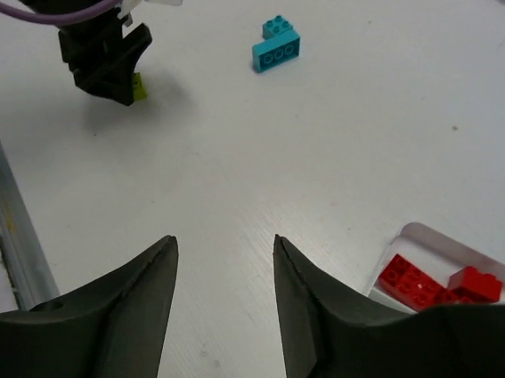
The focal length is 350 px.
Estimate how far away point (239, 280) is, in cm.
35.6
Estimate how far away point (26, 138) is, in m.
0.47
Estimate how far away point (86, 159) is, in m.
0.44
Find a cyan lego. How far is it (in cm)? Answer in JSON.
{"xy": [280, 49], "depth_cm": 46.3}
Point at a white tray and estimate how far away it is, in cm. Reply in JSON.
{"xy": [438, 254], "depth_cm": 34.6}
